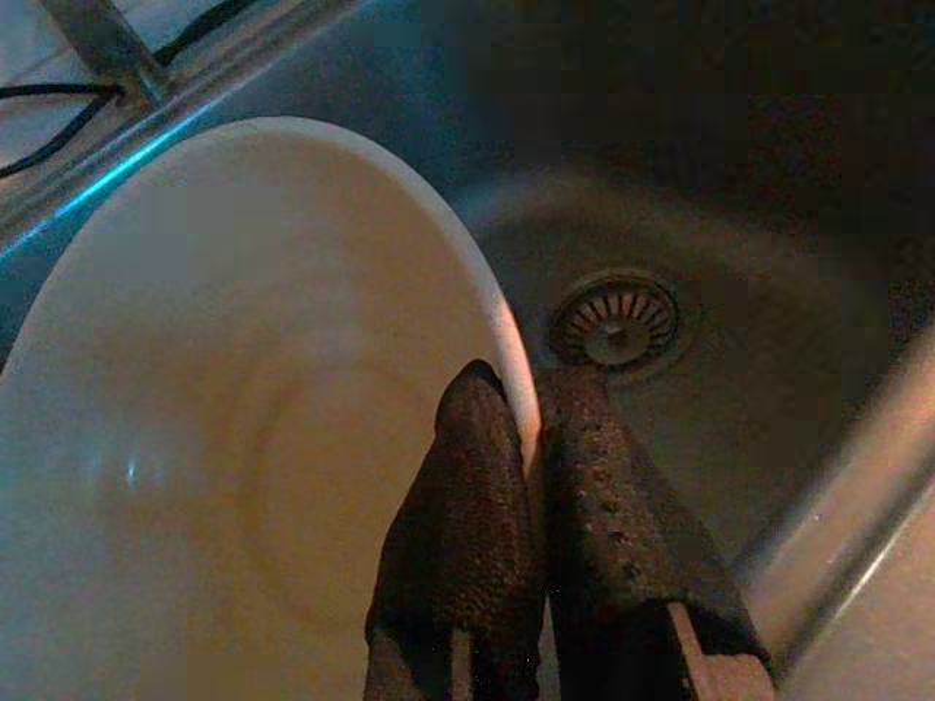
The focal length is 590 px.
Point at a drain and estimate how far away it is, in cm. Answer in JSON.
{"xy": [618, 324], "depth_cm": 38.1}
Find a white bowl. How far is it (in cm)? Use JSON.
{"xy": [241, 343], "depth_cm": 15.9}
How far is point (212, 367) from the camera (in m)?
0.16
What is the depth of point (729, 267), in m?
0.37
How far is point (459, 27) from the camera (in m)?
0.36
